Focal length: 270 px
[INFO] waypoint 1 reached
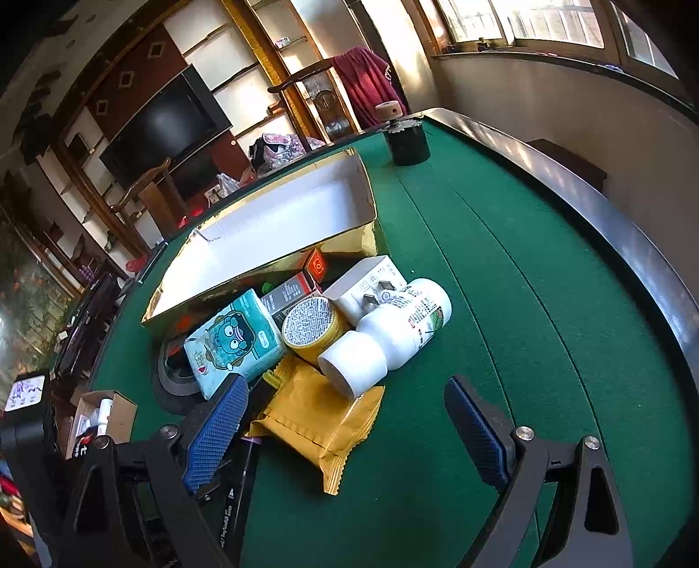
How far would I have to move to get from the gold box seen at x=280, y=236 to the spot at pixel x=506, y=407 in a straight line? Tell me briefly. Roughly 30.7 cm in a straight line.
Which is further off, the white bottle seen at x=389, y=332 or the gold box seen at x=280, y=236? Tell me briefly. I think the gold box.
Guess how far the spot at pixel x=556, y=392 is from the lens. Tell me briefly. I'd estimate 10.8 cm.
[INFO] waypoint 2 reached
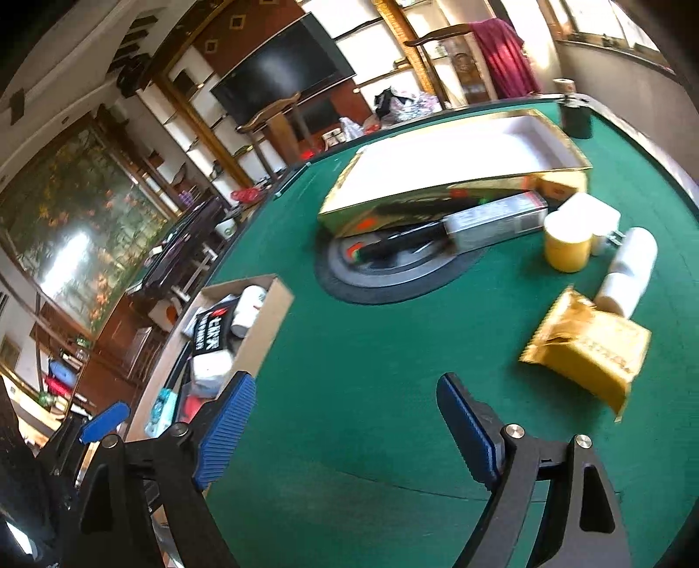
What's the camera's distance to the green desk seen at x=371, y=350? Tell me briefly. About 21.2 cm from the camera.
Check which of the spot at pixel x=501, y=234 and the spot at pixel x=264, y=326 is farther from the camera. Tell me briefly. Probably the spot at pixel x=264, y=326.
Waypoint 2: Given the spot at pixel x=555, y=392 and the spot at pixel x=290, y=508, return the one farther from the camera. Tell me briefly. The spot at pixel x=290, y=508, it's more distant.
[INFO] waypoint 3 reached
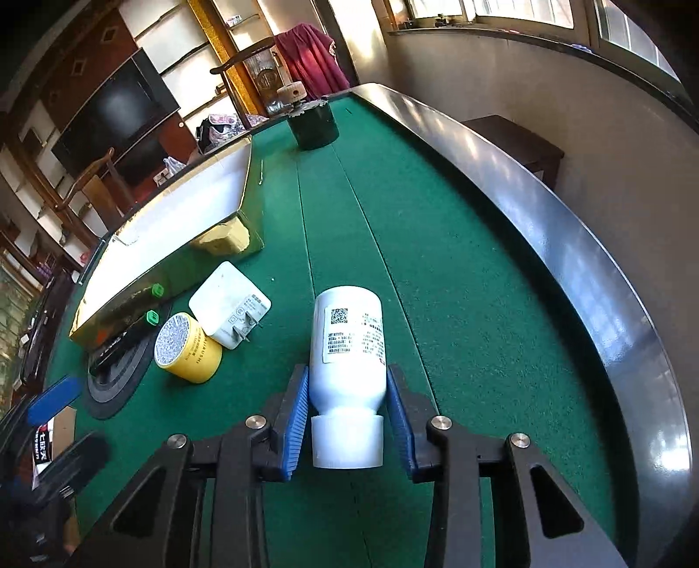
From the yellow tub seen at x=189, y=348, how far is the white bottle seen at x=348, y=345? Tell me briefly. They're about 10.2 cm apart.
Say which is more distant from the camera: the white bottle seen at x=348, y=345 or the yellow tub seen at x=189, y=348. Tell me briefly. My answer is the yellow tub.
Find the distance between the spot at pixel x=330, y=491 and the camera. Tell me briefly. About 10.7 cm from the camera.
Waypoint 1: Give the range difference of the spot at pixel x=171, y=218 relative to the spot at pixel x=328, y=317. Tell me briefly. 84.6 cm more distance.
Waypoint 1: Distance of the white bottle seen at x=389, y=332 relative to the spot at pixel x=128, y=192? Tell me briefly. It's about 116.4 cm.
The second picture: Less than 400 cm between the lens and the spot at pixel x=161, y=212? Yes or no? yes
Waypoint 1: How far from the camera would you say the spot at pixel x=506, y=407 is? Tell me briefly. It's about 11.9 cm away.
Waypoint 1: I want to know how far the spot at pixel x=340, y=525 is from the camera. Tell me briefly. About 11.1 cm from the camera.
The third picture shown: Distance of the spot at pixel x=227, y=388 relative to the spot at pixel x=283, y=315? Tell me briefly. Just about 6.1 cm.
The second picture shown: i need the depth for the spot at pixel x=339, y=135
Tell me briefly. That's 202.9 cm.
